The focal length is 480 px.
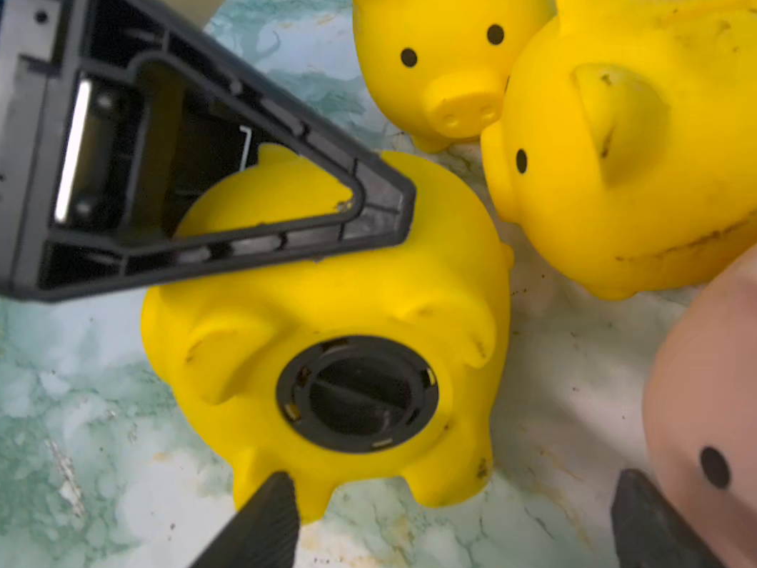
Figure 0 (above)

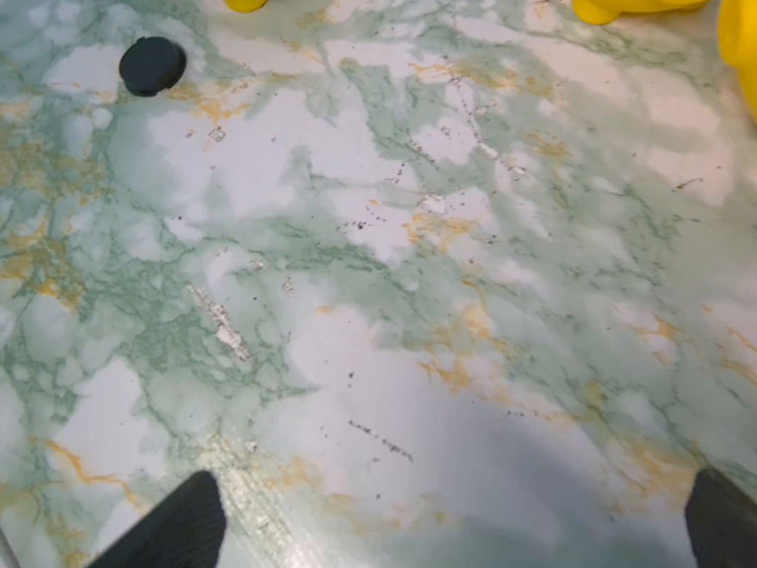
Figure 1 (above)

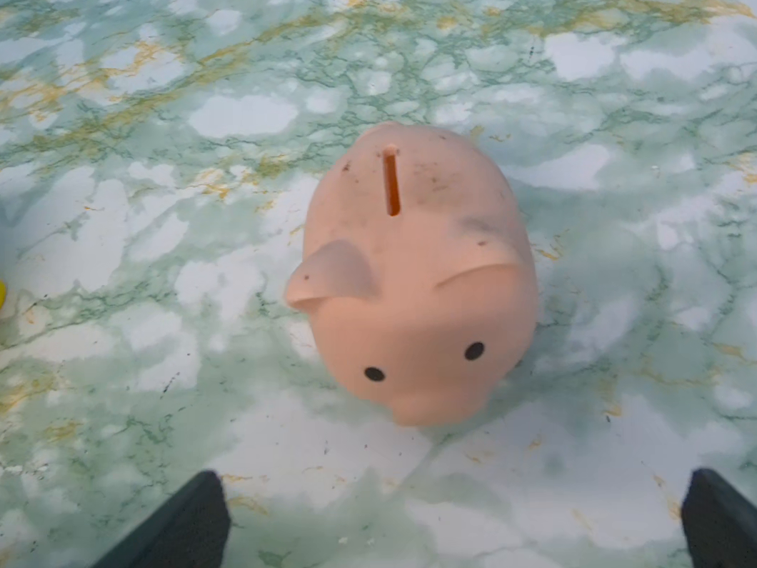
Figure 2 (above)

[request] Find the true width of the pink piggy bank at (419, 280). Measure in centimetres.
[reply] approximately 10 cm
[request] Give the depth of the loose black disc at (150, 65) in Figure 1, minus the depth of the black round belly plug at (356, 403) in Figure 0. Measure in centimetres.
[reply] 13 cm
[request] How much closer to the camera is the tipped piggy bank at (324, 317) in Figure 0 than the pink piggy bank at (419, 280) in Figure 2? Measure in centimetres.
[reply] 4 cm
